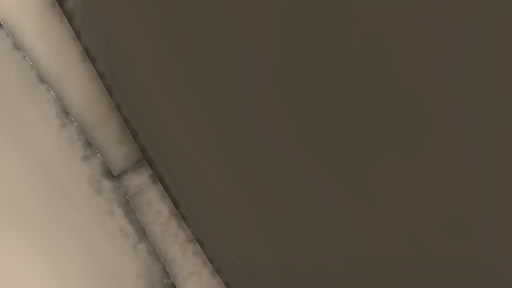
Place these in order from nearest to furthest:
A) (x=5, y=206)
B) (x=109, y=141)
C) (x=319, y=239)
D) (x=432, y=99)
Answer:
(x=432, y=99), (x=319, y=239), (x=5, y=206), (x=109, y=141)

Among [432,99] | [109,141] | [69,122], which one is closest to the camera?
[432,99]

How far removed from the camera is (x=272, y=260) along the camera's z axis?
0.724 feet

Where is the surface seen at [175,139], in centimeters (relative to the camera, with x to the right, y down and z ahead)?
(-6.8, -0.4, 31.6)

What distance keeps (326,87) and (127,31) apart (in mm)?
201

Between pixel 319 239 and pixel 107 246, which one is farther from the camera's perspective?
pixel 107 246

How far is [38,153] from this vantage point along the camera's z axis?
0.459 metres

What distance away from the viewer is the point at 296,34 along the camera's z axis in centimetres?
7.1

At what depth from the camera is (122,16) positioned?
225mm

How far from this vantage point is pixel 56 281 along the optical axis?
0.277 metres

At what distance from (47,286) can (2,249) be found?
4.7 cm

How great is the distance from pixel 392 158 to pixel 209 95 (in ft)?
0.314

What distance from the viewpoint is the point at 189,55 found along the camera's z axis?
14.3cm

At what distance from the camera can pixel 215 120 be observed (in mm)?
161

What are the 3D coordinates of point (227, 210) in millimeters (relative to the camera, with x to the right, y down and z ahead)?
(-21, 49, 272)

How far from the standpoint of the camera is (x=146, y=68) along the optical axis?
250 mm

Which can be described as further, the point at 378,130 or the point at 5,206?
the point at 5,206

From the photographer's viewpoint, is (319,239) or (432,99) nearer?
(432,99)

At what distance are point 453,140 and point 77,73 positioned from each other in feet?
3.760

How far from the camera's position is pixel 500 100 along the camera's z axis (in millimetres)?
42

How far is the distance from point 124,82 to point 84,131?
0.849 m

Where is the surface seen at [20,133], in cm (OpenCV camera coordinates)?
(-27.4, -1.2, 43.1)

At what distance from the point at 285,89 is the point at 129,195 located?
1.406m
